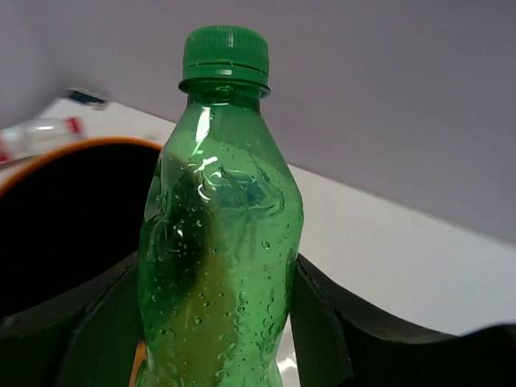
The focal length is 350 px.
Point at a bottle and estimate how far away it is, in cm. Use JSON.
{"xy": [221, 227], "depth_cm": 10.5}
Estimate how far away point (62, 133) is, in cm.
68.8
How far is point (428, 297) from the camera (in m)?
0.500
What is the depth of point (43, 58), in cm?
75.4
